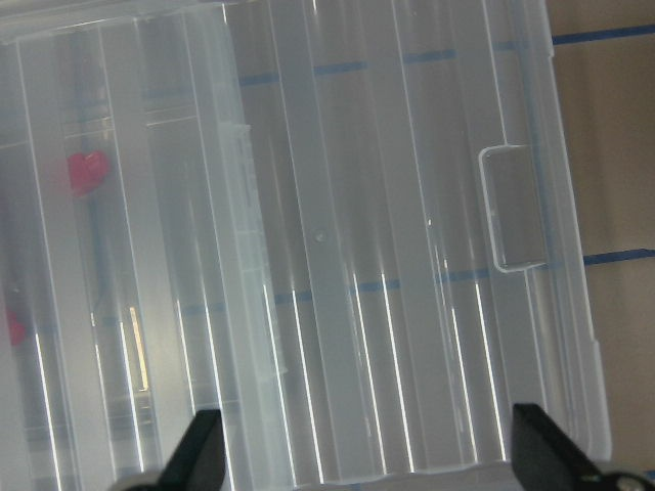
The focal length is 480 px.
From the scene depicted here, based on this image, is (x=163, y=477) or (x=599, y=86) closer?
(x=163, y=477)

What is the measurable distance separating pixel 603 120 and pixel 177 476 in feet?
1.807

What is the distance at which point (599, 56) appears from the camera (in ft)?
1.670

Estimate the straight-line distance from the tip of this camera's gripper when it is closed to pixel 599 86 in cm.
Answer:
50.1

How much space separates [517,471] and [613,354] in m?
0.450

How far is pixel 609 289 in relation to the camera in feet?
1.678

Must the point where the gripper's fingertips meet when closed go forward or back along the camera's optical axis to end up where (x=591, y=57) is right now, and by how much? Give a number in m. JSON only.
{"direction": "forward", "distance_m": 0.349}

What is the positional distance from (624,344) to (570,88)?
0.282 m

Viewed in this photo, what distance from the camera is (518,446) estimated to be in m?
0.141

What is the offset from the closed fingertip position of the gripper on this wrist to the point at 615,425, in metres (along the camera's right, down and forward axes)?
(0.299, 0.138, 0.354)

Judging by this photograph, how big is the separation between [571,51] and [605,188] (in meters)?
0.152

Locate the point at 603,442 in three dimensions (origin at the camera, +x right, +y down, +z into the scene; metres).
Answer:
(0.195, 0.140, 0.337)

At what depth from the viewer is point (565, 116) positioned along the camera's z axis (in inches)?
20.11

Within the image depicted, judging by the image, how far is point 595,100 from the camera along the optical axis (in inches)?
20.06

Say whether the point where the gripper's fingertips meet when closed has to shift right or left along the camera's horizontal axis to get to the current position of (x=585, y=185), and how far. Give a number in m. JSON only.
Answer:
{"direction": "right", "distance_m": 0.263}

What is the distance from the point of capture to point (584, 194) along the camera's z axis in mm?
511

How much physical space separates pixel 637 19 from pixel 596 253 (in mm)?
256

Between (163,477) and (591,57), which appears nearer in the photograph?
(163,477)

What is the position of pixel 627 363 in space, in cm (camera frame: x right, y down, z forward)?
(32.2, 12.8, 51.2)

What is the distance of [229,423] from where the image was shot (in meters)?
0.403

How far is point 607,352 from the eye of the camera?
0.513m

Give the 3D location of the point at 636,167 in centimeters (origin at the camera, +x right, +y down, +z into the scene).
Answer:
(32.9, -8.4, 51.0)

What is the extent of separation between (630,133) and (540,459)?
501 mm

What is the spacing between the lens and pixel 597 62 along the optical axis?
509 mm
